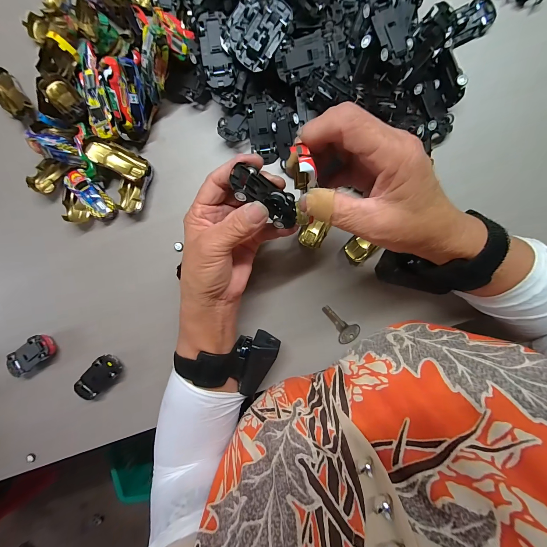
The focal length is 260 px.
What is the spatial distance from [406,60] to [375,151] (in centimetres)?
16.4

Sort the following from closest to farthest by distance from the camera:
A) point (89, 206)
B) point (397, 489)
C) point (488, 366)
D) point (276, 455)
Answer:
1. point (397, 489)
2. point (488, 366)
3. point (276, 455)
4. point (89, 206)

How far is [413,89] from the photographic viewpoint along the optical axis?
0.266m

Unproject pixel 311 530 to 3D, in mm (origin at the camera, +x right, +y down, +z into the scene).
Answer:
(24, 161, 163)

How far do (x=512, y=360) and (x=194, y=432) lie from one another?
0.288 m

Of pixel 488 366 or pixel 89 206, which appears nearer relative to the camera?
pixel 488 366

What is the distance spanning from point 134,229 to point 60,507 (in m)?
1.566

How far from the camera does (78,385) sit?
317 mm

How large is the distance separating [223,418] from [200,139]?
1.030 ft

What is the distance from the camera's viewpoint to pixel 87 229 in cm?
31.4

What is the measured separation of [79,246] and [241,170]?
0.258 m

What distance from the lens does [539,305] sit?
0.213m

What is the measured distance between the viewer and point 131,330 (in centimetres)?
34.4

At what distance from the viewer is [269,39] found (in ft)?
0.791

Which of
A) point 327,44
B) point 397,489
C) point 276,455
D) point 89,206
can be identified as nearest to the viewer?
point 397,489

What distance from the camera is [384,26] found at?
9.04 inches

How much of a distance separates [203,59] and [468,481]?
0.385m

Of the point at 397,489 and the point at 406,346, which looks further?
the point at 406,346

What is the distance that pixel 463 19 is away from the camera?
258mm

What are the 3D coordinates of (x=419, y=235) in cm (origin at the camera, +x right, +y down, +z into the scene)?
(9.5, -2.5, 16.9)

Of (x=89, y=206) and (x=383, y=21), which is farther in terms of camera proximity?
(x=89, y=206)

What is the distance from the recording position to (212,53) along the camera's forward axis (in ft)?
0.831

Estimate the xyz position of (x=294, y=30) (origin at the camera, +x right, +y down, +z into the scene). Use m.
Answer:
(0.020, -0.238, 0.254)
